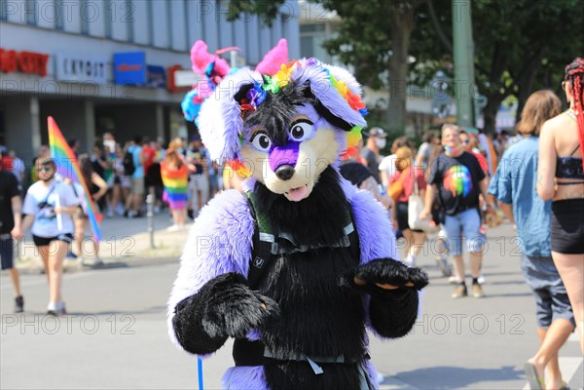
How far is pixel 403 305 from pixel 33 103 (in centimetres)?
2515

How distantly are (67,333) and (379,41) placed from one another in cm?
1707

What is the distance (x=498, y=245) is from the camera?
50.0 ft

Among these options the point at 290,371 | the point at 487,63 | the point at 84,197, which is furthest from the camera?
the point at 487,63

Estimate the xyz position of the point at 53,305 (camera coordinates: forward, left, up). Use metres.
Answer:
(9.81, 2.40, -1.11)

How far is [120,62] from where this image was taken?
101ft

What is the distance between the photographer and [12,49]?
83.2 feet

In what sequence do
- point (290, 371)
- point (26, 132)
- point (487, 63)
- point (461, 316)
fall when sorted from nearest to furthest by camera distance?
1. point (290, 371)
2. point (461, 316)
3. point (26, 132)
4. point (487, 63)

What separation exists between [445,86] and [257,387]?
21490 millimetres

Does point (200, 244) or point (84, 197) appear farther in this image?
point (84, 197)

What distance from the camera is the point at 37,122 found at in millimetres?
27188

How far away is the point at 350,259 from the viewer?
349cm

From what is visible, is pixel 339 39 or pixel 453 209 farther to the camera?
pixel 339 39

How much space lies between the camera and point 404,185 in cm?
1145

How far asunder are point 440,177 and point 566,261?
14.9ft

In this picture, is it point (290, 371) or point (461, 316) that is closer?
point (290, 371)

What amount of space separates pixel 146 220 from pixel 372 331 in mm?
18500

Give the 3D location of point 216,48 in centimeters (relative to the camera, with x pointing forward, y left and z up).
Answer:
(3694, 285, 554)

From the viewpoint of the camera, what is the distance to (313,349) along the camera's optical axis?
3.34 metres

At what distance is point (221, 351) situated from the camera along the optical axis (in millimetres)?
7938

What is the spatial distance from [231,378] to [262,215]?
58 centimetres

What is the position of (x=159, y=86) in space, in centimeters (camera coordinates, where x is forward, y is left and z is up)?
(3309, 451, 368)

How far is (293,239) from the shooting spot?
341cm
